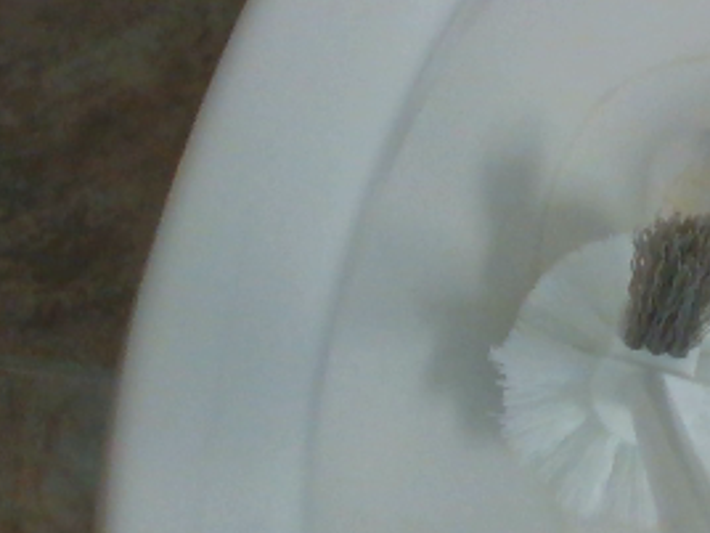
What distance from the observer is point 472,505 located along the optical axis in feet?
1.46

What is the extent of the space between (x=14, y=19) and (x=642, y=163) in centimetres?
31.0

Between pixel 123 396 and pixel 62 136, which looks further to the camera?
pixel 62 136

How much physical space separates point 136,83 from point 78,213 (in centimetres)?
6.3

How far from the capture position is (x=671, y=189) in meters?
0.61

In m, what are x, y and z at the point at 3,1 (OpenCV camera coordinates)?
(-0.153, -0.116, 0.710)

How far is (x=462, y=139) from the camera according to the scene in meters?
0.42

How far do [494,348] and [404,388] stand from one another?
0.176 ft

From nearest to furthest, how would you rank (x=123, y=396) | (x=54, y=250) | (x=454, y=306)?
(x=123, y=396), (x=454, y=306), (x=54, y=250)

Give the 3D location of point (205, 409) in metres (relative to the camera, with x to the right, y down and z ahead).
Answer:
(-0.029, 0.028, 0.316)

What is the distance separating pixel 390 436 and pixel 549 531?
89mm

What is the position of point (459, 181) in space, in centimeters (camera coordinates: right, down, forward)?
(2.8, -2.3, 42.7)

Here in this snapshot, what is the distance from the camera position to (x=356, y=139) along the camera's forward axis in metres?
0.32

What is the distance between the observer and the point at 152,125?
710 mm

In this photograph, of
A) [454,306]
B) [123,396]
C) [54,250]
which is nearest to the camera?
[123,396]

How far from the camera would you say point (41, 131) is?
2.314 ft

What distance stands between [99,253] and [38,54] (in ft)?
0.30

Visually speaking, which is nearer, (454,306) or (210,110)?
(210,110)

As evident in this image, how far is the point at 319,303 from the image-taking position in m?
0.32

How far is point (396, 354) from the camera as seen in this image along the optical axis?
0.41 metres

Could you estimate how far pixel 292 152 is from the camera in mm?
323
